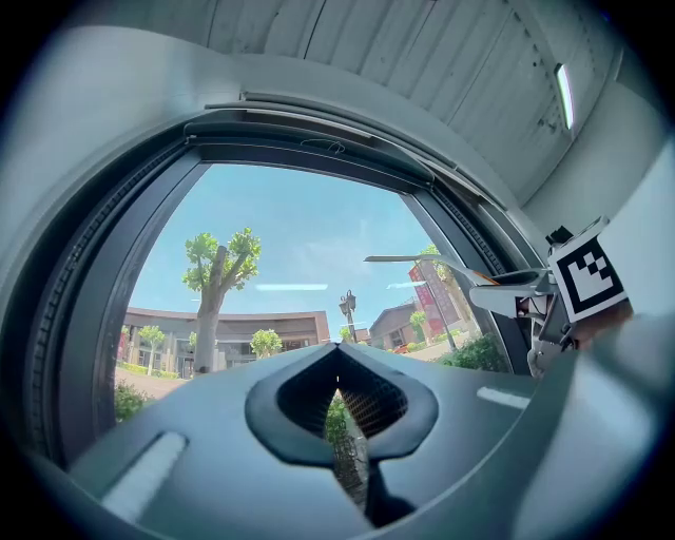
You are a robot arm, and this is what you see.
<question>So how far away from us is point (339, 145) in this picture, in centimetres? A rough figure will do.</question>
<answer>Roughly 38 centimetres.</answer>
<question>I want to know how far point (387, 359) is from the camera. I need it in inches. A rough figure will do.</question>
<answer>It's about 3 inches away.</answer>
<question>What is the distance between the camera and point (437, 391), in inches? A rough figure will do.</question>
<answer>Its depth is about 2 inches.</answer>
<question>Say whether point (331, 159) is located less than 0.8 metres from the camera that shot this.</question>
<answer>yes</answer>
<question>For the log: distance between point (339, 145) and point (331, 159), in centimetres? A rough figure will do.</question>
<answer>Best guess: 5 centimetres.</answer>
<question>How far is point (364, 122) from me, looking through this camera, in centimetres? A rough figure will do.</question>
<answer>It's 87 centimetres away.</answer>
